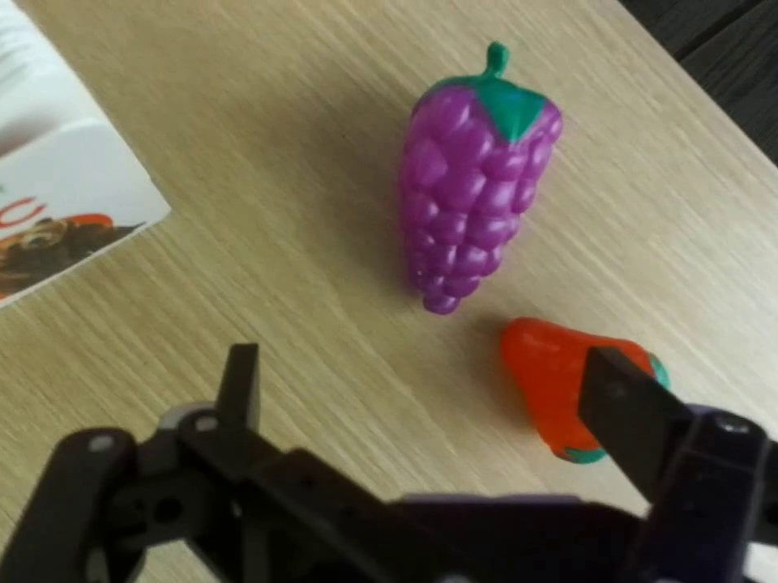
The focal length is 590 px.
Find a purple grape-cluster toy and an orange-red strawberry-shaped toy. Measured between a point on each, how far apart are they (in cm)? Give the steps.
Purple grape-cluster toy: at (484, 132), depth ≈ 17.6 cm
Orange-red strawberry-shaped toy: at (545, 346), depth ≈ 20.1 cm
Offset across the image ≈ 7.1 cm
Depth offset = 20.1 − 17.6 = 2.5 cm
Total distance = √(offset across the image² + depth offset²) = √(7.1² + 2.5²) = 7.5 cm
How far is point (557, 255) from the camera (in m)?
0.22
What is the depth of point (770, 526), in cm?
11.4
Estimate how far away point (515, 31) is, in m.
0.22
